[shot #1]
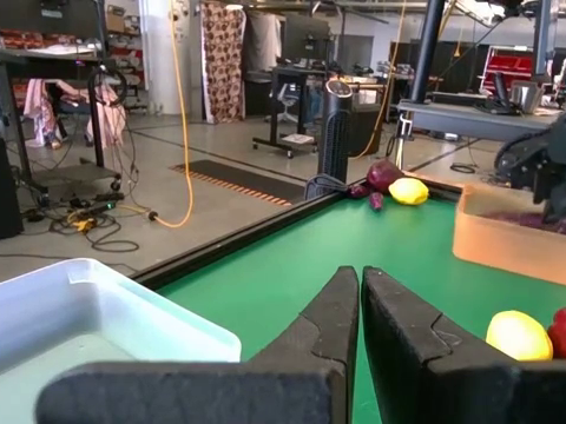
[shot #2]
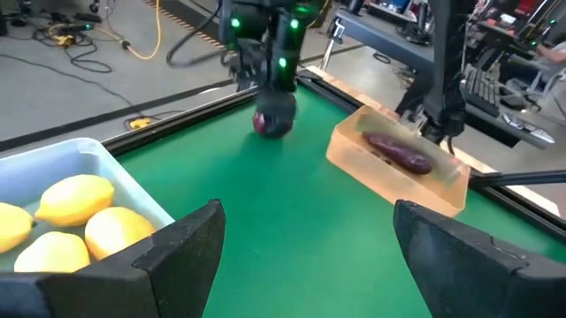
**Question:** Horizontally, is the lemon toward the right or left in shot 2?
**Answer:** left

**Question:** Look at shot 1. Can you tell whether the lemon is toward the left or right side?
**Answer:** right

